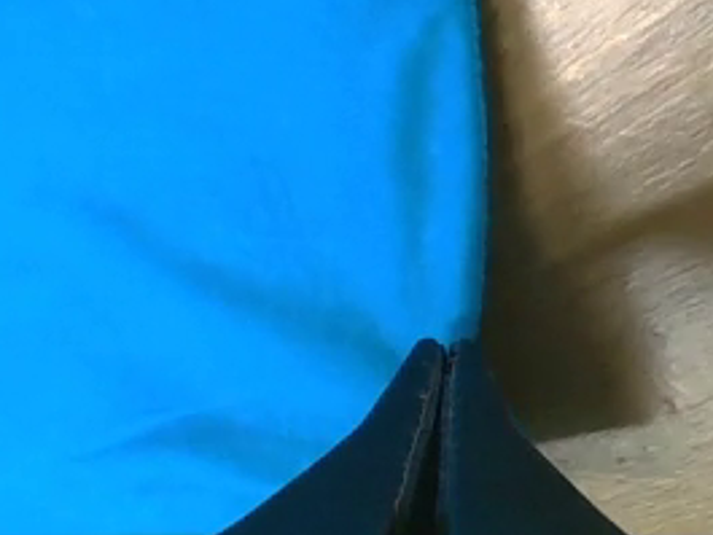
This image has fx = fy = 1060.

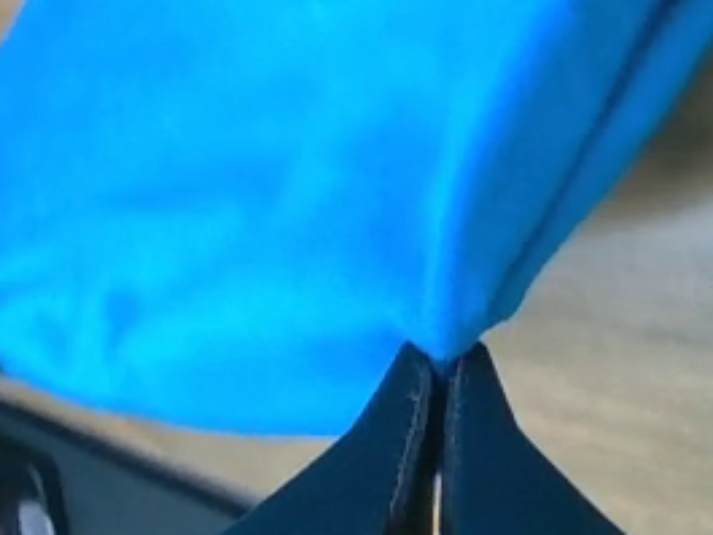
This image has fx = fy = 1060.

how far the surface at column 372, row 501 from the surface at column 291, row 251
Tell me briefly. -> Close to 5.3 inches.
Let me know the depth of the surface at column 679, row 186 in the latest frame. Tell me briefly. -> Maybe 8.7 inches.
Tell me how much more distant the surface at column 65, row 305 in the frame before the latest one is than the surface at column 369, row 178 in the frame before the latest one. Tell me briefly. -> by 2.7 inches
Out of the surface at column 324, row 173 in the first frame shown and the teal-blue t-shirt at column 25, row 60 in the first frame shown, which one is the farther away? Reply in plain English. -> Looks like the teal-blue t-shirt at column 25, row 60 in the first frame shown.
